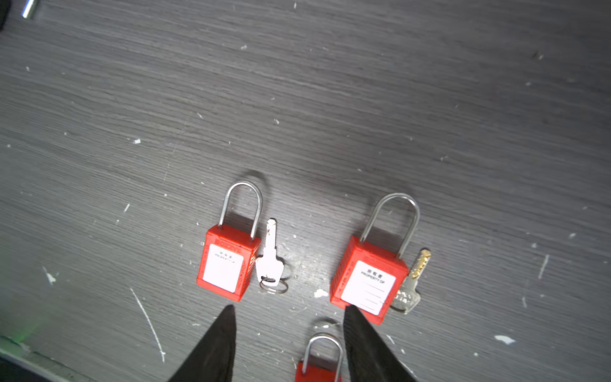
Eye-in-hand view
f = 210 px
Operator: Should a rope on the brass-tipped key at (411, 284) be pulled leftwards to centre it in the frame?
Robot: Yes
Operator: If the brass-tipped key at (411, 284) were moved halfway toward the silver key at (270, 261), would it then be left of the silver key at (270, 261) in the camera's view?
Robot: No
